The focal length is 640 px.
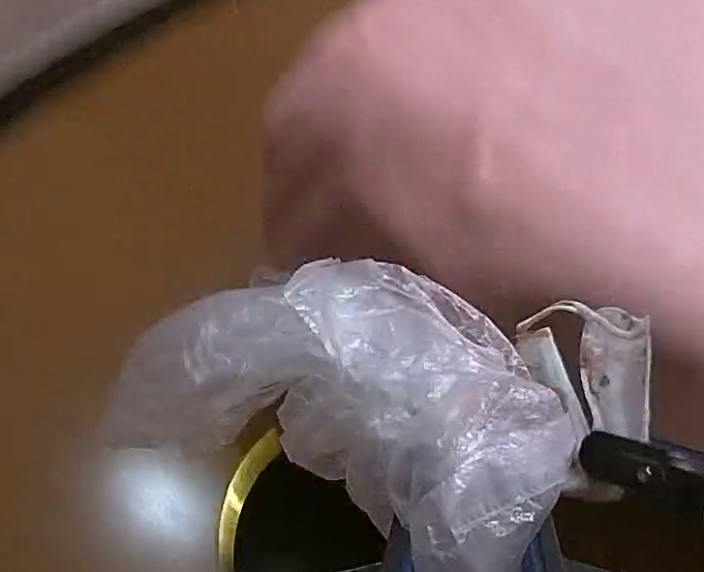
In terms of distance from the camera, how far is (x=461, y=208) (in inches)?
17.94

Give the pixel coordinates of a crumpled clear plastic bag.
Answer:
(357, 374)

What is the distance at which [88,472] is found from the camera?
63.1 cm

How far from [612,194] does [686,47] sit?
0.560 meters

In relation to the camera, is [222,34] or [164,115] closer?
[164,115]

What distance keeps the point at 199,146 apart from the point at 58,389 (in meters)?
0.450

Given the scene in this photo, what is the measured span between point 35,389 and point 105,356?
96 millimetres

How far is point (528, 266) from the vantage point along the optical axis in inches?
17.39

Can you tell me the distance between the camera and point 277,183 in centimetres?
54.8

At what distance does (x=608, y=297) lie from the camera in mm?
434

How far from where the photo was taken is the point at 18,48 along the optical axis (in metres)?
0.795

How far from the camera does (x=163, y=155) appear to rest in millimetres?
933

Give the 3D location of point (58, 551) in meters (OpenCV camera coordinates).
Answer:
(-0.318, 0.260, 0.570)

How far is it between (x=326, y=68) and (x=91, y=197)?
49.3cm

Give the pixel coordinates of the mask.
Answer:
[606, 360]

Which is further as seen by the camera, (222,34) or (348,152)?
(222,34)

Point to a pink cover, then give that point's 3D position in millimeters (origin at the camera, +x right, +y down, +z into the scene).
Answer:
(617,158), at (238, -122, 538)

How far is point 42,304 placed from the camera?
28.78 inches

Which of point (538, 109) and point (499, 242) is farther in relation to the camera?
point (538, 109)

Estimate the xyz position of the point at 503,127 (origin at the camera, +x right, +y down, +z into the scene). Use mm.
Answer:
(118, -129, 490)
